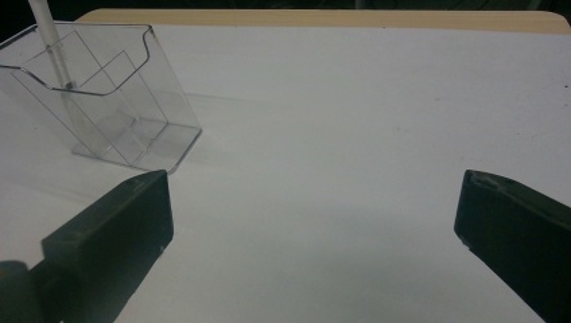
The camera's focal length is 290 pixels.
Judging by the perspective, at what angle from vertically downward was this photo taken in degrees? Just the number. 40
